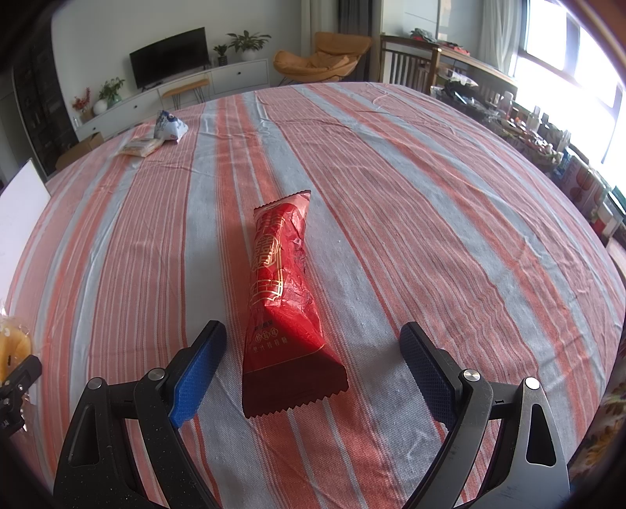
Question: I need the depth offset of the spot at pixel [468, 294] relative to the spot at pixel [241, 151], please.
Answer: Approx. -10.9 centimeters

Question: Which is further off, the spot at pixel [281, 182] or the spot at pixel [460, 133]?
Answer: The spot at pixel [460, 133]

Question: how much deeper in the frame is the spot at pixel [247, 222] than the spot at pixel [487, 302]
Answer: Approx. 4.4 centimeters

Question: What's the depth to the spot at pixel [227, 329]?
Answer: Approx. 12.1 centimeters

